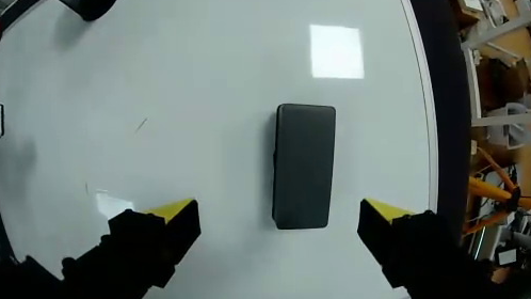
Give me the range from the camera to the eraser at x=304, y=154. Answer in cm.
approx. 17.7 centimeters
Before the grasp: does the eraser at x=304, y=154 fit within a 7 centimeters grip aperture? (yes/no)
yes
